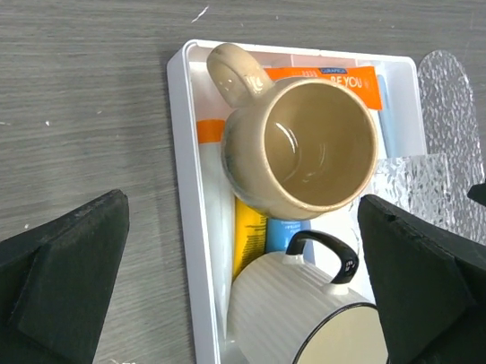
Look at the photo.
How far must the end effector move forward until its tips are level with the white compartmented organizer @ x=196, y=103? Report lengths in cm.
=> 15.2 centimeters.
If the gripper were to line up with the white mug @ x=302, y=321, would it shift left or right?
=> Right.
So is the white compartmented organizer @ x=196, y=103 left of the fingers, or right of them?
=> Left.
